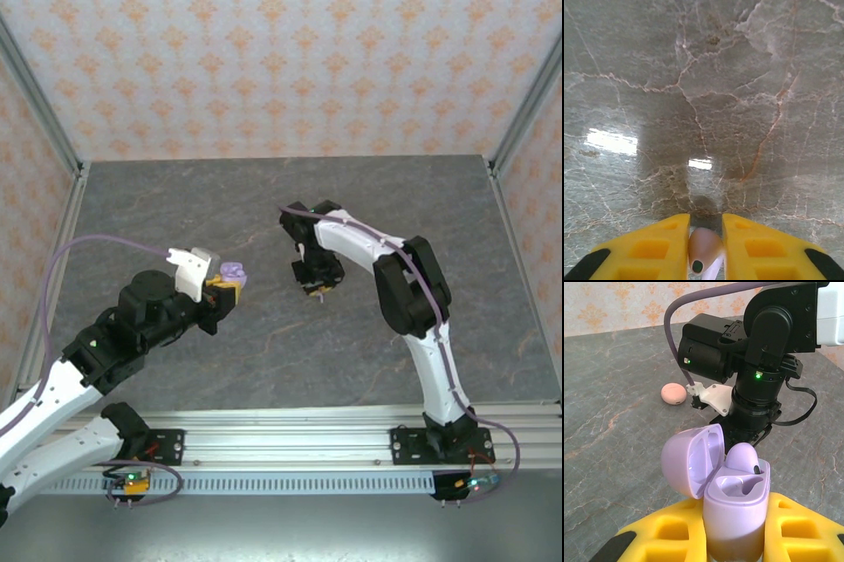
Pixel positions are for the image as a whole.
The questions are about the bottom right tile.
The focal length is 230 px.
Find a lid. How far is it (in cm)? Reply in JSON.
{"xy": [689, 460], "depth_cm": 7.4}
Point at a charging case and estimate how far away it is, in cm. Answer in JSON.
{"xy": [735, 512], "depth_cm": 6.5}
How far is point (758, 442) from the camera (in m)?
0.33
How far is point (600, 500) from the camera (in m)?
0.31
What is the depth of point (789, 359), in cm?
24.3
